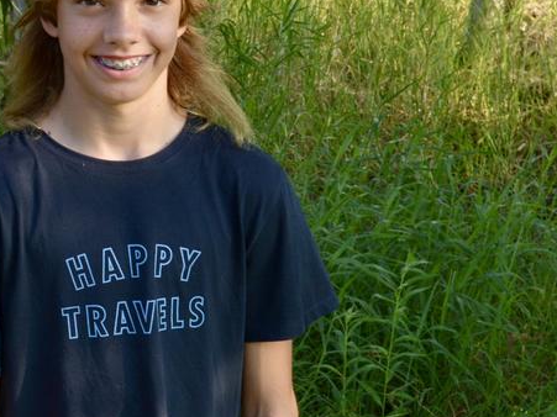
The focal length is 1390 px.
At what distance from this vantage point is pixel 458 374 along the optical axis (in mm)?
4048

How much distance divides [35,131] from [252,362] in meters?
0.46

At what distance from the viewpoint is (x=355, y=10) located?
6.02 m

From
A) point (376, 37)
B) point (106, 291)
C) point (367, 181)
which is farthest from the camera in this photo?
point (376, 37)

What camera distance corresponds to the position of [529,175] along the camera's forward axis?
5315mm

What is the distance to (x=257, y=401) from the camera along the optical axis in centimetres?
207

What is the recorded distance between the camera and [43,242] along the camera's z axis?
1.90 metres

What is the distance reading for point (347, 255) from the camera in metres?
4.25

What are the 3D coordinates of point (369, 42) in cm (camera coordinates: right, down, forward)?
(38, -68, 575)

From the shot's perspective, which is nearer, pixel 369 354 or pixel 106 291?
pixel 106 291

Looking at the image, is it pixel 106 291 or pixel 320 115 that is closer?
pixel 106 291

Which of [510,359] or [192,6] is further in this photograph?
[510,359]

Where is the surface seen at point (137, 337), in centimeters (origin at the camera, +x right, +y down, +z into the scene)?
(-20, 18, 193)

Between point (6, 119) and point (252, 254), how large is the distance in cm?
42

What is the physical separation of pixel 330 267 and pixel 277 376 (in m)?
2.03

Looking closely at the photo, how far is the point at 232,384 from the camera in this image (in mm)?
2031

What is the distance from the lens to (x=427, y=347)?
163 inches

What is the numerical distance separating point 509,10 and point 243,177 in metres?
4.39

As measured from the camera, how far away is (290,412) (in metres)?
2.07

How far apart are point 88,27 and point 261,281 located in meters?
0.44

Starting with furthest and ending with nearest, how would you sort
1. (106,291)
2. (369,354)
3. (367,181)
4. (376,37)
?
(376,37) → (367,181) → (369,354) → (106,291)

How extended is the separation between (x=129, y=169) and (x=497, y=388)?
2293 millimetres

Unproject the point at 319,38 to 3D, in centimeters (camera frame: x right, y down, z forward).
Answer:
(16, -65, 536)
